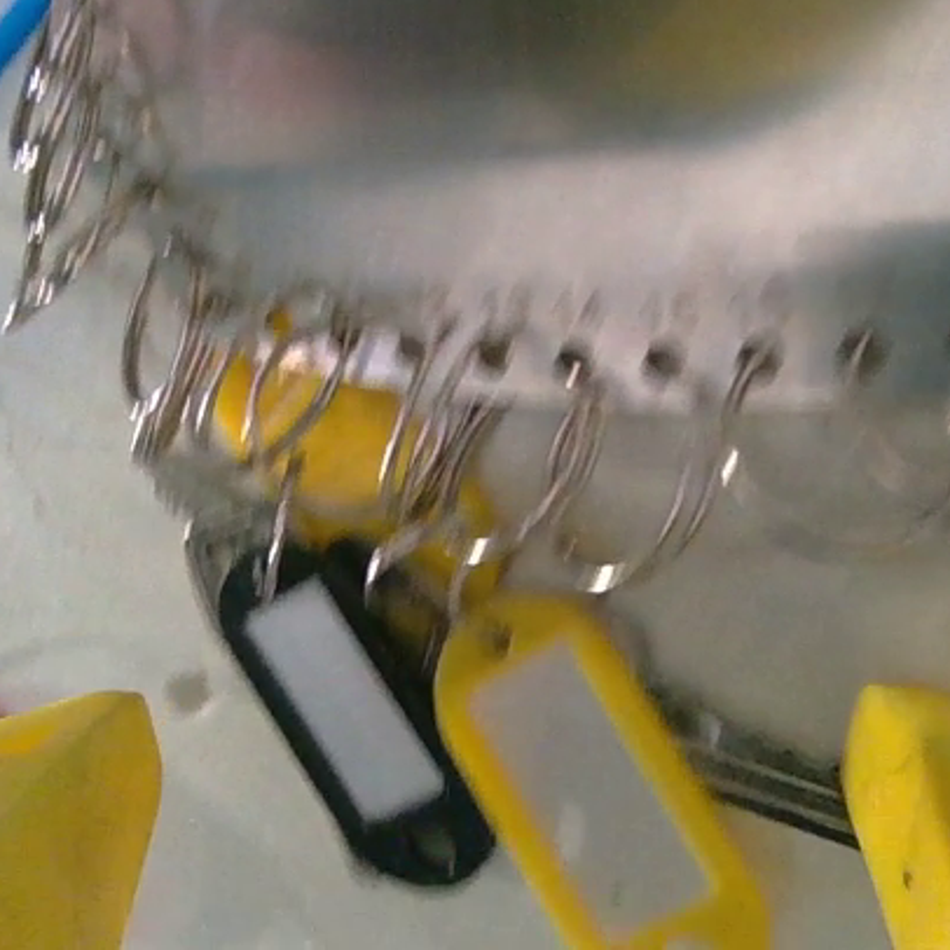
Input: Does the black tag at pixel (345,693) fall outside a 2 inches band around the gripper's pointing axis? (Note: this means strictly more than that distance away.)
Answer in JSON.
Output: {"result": false}
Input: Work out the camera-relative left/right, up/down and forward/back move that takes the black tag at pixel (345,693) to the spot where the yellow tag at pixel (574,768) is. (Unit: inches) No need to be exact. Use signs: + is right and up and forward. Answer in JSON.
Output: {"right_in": 1, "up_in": 0, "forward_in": 0}
